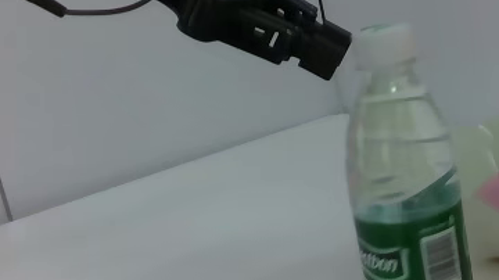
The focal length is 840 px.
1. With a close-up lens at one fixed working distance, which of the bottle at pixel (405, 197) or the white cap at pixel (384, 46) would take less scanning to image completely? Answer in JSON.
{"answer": "the white cap"}
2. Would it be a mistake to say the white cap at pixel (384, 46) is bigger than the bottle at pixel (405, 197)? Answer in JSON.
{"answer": "yes"}
